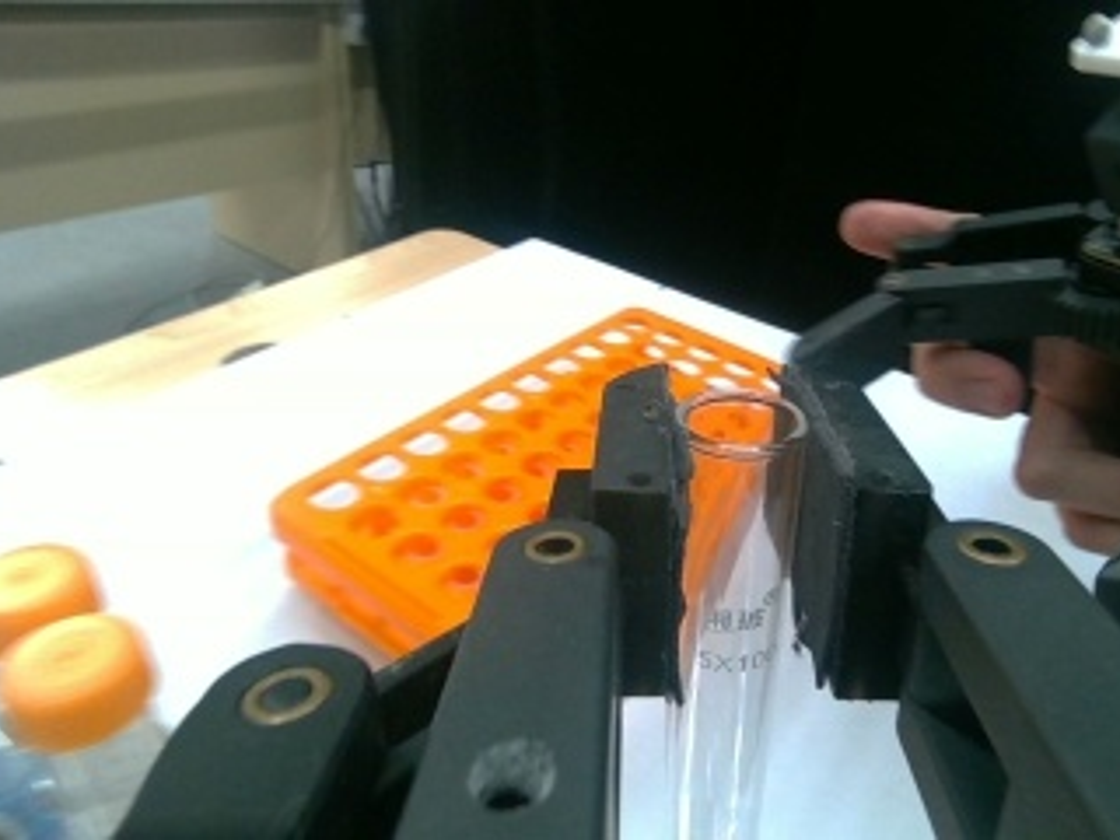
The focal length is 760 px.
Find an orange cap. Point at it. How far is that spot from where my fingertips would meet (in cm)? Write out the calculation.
Where the fingertips would meet: at (714, 433), depth ≈ 11.2 cm
Orange cap: at (71, 677), depth ≈ 12.3 cm
Ahead = object depth - fingertip depth = 12.3 - 11.2 = 1.1 cm
Right of the fingertips ≈ -10.3 cm
Down from the fingertips ≈ 4.0 cm
Distance = sqrt(ahead^2 + right^2 + down^2) = sqrt(1.1^2 + (-10.3)^2 + 4.0^2) = 11.1 cm
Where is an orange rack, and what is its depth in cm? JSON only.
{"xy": [393, 523], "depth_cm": 28.0}
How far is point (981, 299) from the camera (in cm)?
21.0
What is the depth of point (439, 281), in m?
0.550
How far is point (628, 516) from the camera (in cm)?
8.1
